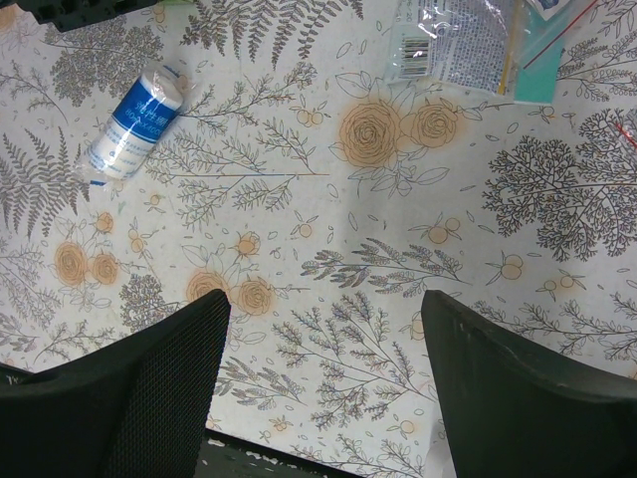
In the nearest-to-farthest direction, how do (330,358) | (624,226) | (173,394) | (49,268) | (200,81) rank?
(173,394) → (624,226) → (330,358) → (200,81) → (49,268)

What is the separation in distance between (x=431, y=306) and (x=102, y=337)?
1.100 ft

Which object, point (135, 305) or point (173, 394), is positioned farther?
point (135, 305)

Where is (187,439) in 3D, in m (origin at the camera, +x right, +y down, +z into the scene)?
(-0.033, 0.051, 0.109)

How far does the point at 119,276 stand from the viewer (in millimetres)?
365

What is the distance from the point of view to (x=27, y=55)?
1.262 ft

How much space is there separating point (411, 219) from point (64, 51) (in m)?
0.327

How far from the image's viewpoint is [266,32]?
11.76 inches

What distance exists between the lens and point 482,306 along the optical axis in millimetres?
260

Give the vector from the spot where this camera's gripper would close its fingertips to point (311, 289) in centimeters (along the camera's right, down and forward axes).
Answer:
(-0.8, 1.5, 15.2)

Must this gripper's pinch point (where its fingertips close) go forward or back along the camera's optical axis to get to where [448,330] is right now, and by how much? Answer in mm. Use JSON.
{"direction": "back", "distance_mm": 30}

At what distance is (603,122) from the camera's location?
22.9 cm

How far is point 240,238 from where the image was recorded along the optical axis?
12.56 inches

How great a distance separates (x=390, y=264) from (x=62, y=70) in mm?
324

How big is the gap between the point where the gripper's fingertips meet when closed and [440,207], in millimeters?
142

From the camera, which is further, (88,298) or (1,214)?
(1,214)

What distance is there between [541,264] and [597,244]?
0.030 meters

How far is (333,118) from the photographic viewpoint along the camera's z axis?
28.5 centimetres

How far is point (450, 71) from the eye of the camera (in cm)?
24.3

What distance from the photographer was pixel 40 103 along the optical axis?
384mm

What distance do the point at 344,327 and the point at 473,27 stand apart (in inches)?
7.92

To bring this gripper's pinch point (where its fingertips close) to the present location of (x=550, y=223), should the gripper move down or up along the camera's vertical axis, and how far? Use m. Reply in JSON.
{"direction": "up", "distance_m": 0.029}

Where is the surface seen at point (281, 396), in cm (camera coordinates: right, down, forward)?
(-2.8, 11.7, 31.7)

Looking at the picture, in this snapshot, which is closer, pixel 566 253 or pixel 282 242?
pixel 566 253

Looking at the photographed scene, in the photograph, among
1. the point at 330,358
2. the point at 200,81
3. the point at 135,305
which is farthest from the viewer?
the point at 135,305

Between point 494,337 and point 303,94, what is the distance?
23.4 centimetres

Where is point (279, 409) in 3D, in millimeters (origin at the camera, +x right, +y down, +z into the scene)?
(-29, 127, 319)
